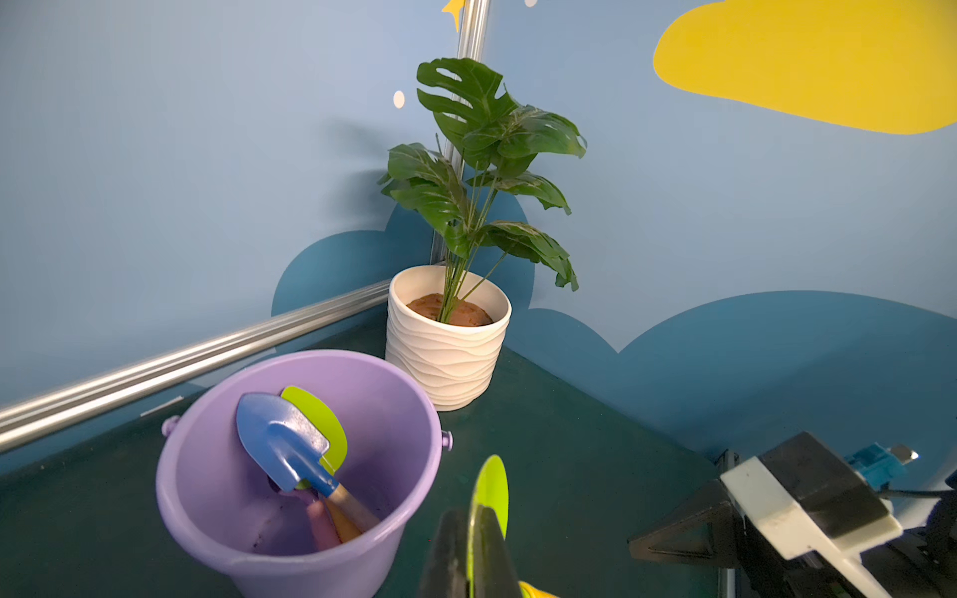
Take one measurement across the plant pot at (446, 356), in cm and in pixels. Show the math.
True size ≈ 17.5 cm
Opposite edges: (388, 321), (497, 356)
Apparent size = √((497 - 388)² + (356 - 321)²) = 114 px
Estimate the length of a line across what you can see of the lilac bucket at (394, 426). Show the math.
True size ≈ 18.6 cm
Opposite edges: (184, 414), (405, 524)
Apparent size = √((405 - 184)² + (524 - 414)²) = 247 px
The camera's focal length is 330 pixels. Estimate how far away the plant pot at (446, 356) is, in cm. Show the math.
Depth = focal length · true size / apparent size = 330 · 17.5 / 114 = 50.7 cm
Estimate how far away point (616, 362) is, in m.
0.669
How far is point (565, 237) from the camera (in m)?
0.658
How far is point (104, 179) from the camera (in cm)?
34.6
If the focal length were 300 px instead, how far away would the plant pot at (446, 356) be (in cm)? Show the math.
Depth = focal length · true size / apparent size = 300 · 17.5 / 114 = 46.1 cm
